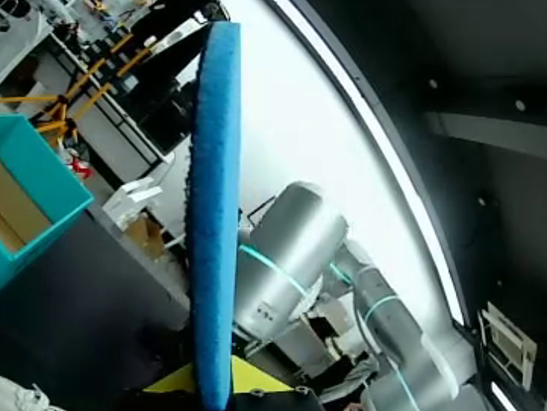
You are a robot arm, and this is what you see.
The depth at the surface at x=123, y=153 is 2.95 m.
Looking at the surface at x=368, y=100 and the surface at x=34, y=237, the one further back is the surface at x=368, y=100.
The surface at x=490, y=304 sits 2.86 m from the camera.
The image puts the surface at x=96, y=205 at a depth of 0.95 m.
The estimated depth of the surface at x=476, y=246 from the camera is 3.42 m.
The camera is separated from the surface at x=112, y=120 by 2.85 m.
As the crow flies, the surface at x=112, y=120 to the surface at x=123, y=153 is 0.37 m.
